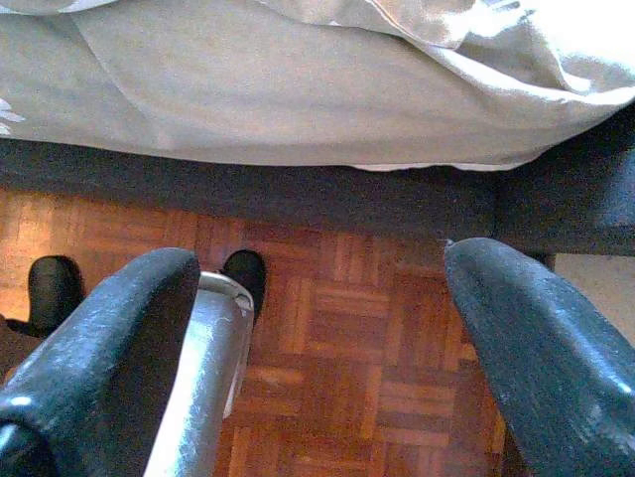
Judging by depth only, is pixel (568, 337) nearer to the viewer than the parquet floor at (337, 327)?
1. No 2. Yes
=> 2
Judging by depth only, is pixel (226, 114) nearer to the viewer than pixel (511, 303)?
1. Yes 2. No
=> 2
Judging by depth only, is pixel (395, 21) nearer to the viewer than pixel (330, 461)?
1. Yes 2. No
=> 1
